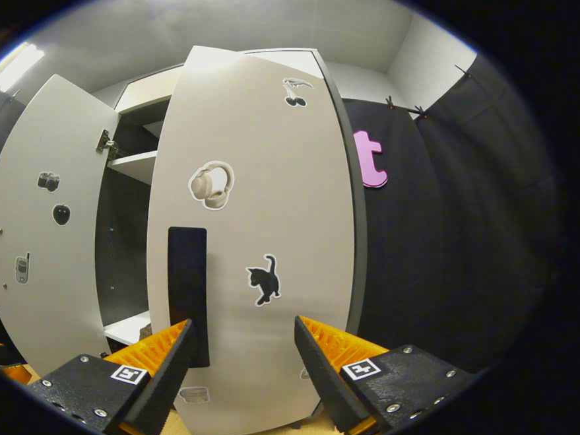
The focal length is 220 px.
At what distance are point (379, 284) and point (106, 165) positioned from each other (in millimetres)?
956

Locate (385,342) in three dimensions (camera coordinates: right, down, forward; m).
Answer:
(0.439, 0.569, 0.660)

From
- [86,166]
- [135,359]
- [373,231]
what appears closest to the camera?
[135,359]

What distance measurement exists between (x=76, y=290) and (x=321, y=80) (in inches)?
27.55

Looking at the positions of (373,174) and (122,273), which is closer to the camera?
(122,273)

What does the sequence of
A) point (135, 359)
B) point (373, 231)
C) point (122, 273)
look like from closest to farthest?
point (135, 359)
point (122, 273)
point (373, 231)

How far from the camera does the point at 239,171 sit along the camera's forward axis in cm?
25.3

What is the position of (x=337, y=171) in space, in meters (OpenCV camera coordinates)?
(0.073, -0.075, 0.301)

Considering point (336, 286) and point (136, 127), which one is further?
point (136, 127)

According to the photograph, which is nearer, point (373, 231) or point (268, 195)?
point (268, 195)

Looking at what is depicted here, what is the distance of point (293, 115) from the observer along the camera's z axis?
0.295 metres

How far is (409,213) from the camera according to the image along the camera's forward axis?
76.3 cm

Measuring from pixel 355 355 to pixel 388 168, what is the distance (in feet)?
2.858

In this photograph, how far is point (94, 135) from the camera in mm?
266

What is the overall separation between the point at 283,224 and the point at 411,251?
70.4cm

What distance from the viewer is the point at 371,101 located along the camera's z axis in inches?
34.70

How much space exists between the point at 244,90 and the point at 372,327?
0.923 metres

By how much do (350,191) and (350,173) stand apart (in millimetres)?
33

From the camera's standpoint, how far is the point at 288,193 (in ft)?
0.890

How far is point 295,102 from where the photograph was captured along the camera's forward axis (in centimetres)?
30.2

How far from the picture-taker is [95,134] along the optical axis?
266mm

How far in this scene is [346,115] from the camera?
0.330 meters

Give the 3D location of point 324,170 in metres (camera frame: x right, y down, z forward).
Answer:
(0.053, -0.076, 0.295)
